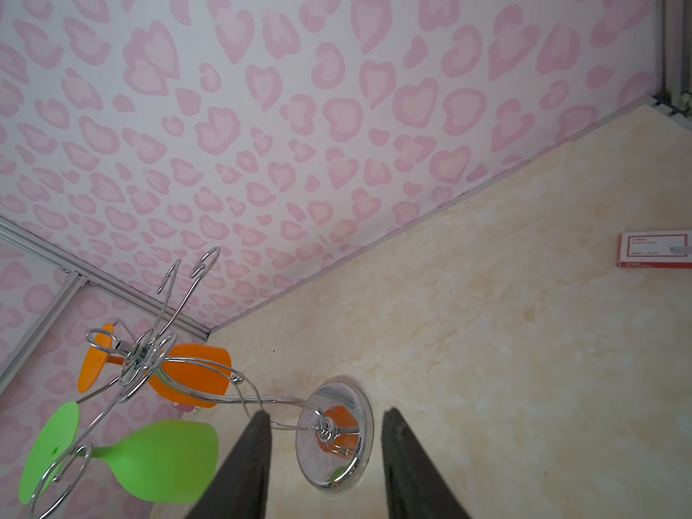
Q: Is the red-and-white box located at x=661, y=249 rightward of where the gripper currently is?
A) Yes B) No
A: A
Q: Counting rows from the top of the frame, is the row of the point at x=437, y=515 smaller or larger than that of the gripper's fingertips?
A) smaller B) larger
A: B
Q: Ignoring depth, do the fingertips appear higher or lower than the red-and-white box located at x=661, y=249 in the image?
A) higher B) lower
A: B
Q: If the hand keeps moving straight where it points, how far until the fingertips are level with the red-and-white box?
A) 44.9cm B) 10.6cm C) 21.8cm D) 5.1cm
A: C
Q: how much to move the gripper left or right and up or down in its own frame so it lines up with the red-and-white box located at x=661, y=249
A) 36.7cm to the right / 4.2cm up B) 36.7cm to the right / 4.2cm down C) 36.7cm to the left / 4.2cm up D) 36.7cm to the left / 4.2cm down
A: B
